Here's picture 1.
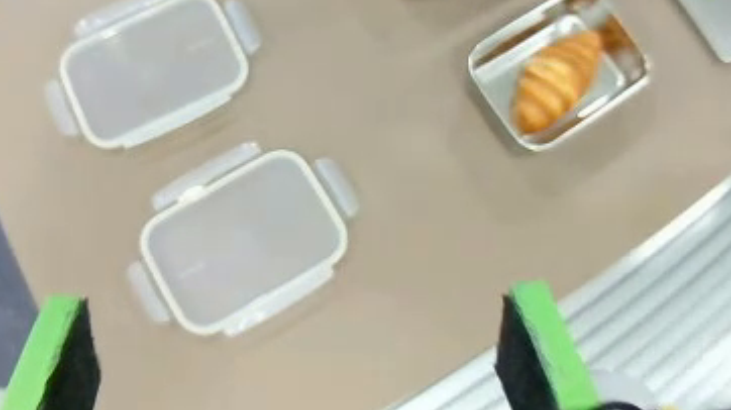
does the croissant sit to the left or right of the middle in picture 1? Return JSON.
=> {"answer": "right"}
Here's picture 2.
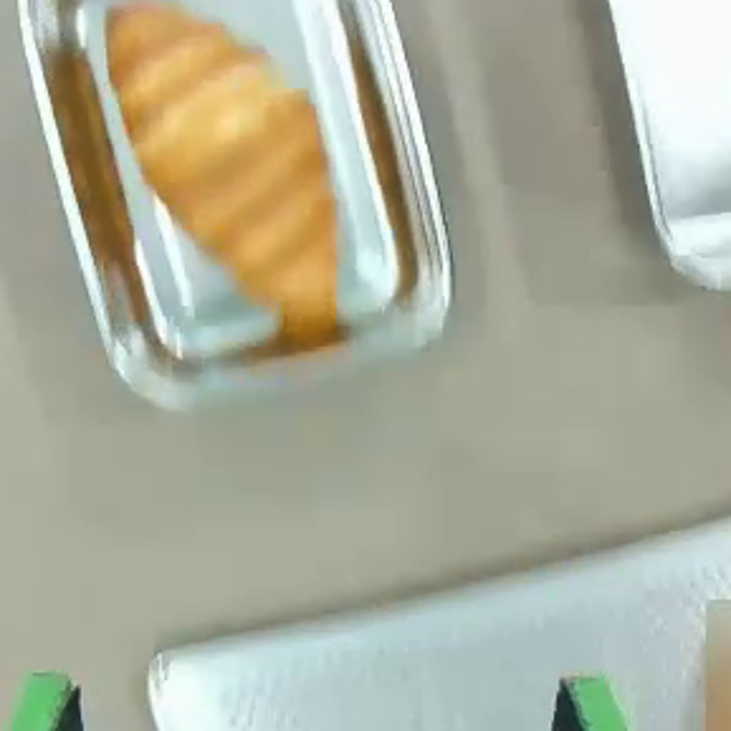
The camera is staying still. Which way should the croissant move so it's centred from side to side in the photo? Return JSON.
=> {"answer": "right"}
